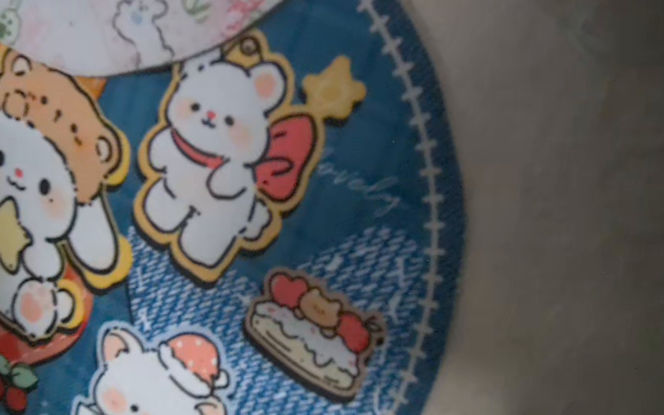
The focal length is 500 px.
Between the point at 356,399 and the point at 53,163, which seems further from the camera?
the point at 53,163

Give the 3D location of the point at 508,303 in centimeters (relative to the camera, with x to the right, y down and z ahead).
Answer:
(3.8, 2.0, 11.6)

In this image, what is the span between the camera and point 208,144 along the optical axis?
13.3 cm

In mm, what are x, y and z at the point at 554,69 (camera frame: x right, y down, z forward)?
(45, -26, 114)

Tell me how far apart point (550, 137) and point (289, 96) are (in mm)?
59

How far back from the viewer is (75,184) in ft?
0.468

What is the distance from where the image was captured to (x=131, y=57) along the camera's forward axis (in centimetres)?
13.6

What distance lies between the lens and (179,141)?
0.443 feet

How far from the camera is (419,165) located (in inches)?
4.74

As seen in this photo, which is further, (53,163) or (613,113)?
(53,163)

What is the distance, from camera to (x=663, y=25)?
0.110m

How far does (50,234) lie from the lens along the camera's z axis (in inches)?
5.70

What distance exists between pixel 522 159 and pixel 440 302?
3.4 cm

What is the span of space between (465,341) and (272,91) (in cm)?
7.3

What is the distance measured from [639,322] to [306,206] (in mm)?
74

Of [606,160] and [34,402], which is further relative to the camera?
[34,402]

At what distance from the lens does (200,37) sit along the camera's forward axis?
0.433ft

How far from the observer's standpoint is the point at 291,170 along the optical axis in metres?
0.128

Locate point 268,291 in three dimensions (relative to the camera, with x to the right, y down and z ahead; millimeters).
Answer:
(-17, 21, 129)

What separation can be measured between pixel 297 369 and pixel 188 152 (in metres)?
0.061

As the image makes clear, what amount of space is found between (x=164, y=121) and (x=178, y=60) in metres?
0.015
